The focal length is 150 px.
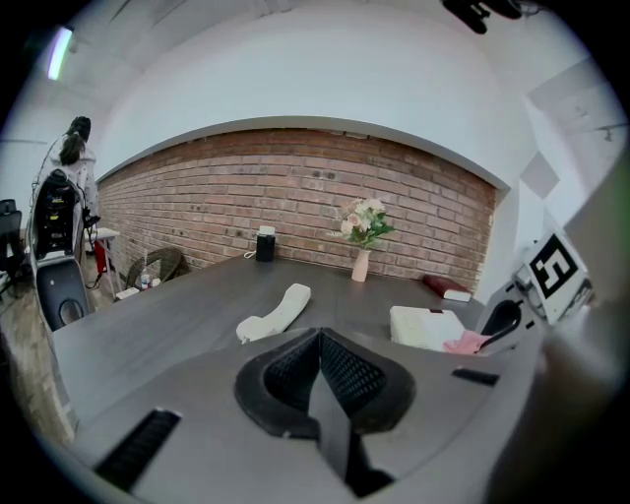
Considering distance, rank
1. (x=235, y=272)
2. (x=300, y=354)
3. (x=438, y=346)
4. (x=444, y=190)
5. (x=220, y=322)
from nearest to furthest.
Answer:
1. (x=300, y=354)
2. (x=438, y=346)
3. (x=220, y=322)
4. (x=235, y=272)
5. (x=444, y=190)

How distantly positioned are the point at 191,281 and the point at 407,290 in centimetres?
75.8

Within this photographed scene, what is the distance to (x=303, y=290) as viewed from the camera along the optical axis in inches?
13.26

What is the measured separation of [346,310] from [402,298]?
0.812 ft

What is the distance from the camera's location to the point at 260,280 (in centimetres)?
45.5

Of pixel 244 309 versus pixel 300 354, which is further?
pixel 244 309

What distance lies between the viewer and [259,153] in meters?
0.68

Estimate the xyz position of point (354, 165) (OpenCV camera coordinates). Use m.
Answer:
(0.181, -0.422, 0.648)

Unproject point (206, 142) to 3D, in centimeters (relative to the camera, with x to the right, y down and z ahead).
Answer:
(-71.5, -71.0, 68.4)

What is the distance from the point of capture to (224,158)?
27.46 inches

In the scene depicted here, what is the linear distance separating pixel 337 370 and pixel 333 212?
67.9 centimetres

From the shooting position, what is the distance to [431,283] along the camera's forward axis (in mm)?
606

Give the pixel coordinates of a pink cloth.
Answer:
[465, 342]

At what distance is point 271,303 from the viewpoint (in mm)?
338

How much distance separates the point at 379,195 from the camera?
26.07 inches

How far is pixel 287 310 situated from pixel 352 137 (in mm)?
805

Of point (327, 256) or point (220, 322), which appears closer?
point (220, 322)

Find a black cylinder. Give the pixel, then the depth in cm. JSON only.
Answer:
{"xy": [264, 243], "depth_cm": 61.6}

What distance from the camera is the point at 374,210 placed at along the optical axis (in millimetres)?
474
